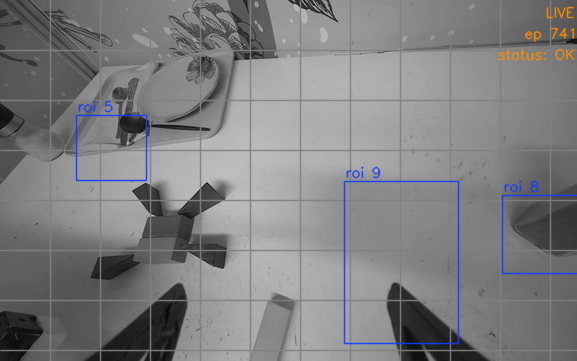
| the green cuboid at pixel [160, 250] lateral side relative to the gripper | left |
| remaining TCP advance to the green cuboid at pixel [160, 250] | 14.3 cm |
